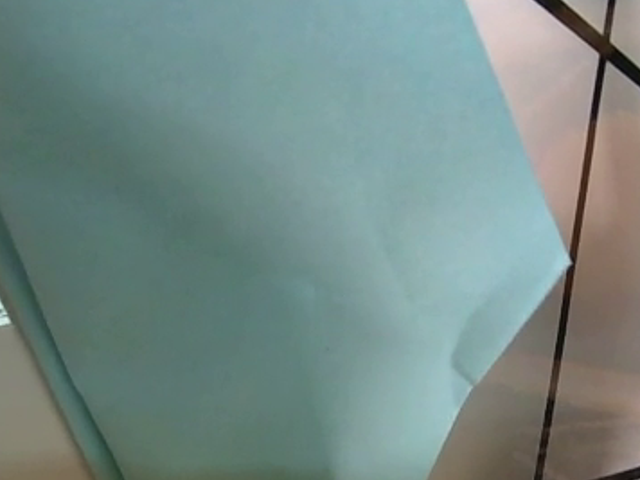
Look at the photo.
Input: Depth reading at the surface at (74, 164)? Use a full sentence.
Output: The camera is separated from the surface at (74, 164) by 7.1 centimetres.
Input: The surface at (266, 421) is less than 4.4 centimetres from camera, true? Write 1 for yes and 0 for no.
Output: 0
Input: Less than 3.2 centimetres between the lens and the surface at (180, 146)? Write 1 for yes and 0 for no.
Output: 0
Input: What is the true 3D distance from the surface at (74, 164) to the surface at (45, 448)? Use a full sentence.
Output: The surface at (74, 164) and the surface at (45, 448) sit about 2.9 centimetres from each other.
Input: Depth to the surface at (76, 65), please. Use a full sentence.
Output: Looking through the camera, the surface at (76, 65) is about 7.0 centimetres away.
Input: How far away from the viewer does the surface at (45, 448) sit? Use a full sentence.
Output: The depth of the surface at (45, 448) is 7.0 centimetres.
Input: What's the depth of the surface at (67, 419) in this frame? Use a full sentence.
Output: The camera is separated from the surface at (67, 419) by 7.2 centimetres.
